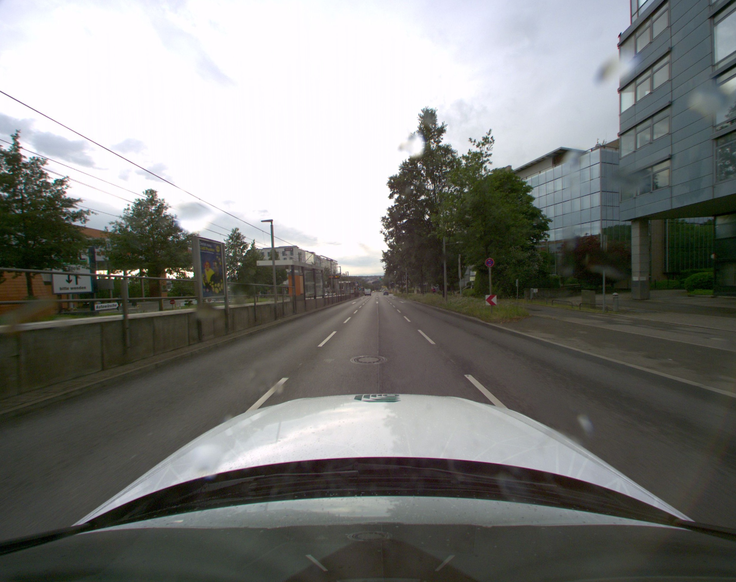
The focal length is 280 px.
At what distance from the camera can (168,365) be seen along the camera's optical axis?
6.08 meters

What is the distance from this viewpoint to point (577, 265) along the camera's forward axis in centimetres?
3114

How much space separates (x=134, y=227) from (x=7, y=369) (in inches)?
1288

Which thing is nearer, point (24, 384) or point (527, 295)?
point (24, 384)

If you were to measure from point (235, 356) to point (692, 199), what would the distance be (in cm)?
2595

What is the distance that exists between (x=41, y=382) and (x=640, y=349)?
1169 cm

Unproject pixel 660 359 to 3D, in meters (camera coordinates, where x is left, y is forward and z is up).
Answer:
(-5.84, 5.61, -1.40)

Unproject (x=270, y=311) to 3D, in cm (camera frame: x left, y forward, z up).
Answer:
(510, 1369, -106)

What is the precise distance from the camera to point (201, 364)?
20.2 feet

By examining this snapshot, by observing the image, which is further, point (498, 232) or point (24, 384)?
point (498, 232)

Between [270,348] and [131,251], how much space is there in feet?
102

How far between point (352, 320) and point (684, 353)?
11.8 meters

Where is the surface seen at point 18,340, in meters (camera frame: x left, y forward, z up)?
(5.25, 4.08, -0.75)

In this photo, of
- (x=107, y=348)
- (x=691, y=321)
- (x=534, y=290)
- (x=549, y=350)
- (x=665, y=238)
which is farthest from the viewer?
(x=665, y=238)

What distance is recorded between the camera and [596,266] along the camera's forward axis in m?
33.9

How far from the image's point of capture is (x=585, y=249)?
105 feet

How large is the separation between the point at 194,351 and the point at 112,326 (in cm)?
186

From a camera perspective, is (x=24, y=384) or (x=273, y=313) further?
(x=273, y=313)

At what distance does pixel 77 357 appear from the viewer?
4.87 m

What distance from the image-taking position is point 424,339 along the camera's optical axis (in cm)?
871

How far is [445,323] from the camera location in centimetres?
1254

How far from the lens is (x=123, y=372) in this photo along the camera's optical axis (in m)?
5.21

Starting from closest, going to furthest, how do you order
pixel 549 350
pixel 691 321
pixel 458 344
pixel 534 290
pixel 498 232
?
pixel 549 350
pixel 458 344
pixel 691 321
pixel 498 232
pixel 534 290
